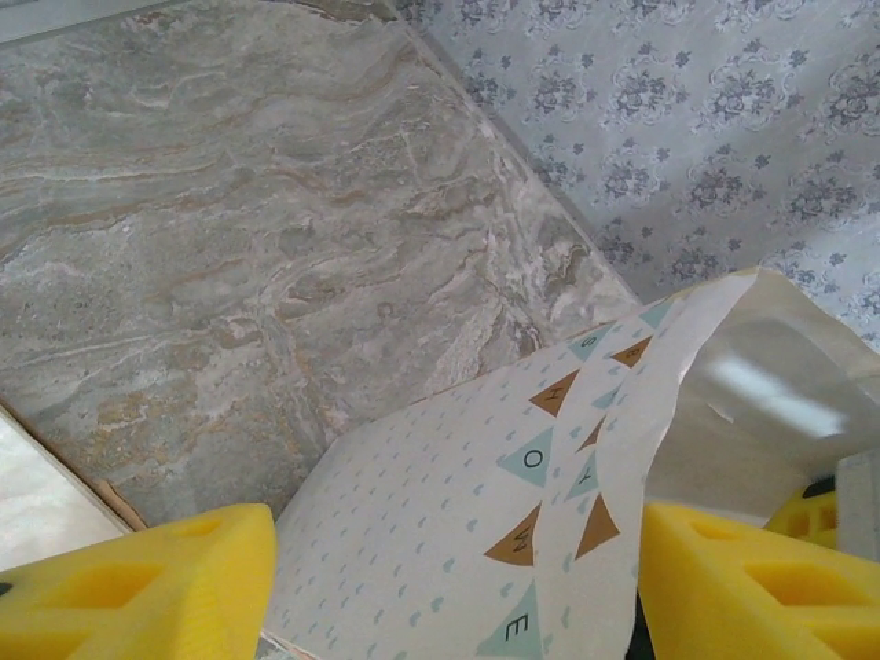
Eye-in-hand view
The approach depth from the fingertips to the paper bag seen at (x=465, y=528) is about 3.0 centimeters.
Measured left/right from the fingertips, the paper bag seen at (x=465, y=528) sits 0.3 centimeters to the right.
